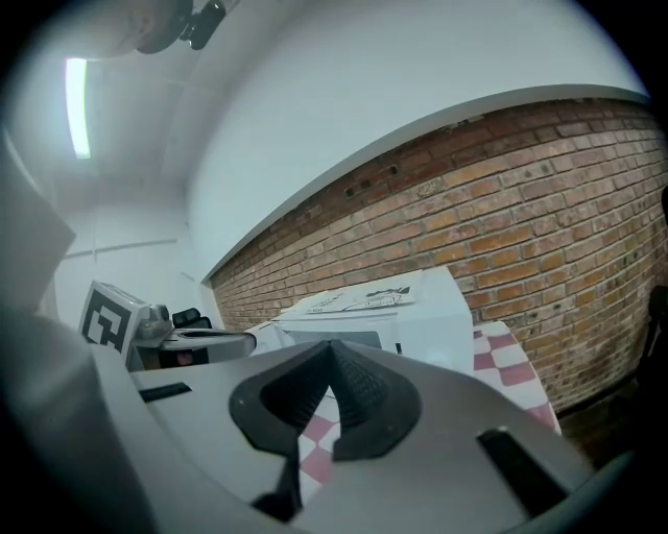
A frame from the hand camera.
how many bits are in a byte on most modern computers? eight bits
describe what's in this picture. a fisheye view past a gripper with dark jaws shows a white box-like object on a checkered surface, next to a brick wall, with a black and white square marker off to the left.
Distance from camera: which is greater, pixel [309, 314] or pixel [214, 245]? Pixel [214, 245] is further away.
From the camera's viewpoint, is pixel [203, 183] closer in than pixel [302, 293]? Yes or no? No.
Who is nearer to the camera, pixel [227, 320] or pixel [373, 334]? Pixel [373, 334] is the nearer one.
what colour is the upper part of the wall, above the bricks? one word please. white
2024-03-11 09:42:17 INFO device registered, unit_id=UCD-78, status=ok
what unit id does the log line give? UCD-78
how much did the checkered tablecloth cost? can't tell from the photo
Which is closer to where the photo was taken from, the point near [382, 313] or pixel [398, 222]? The nearer one is the point near [382, 313].
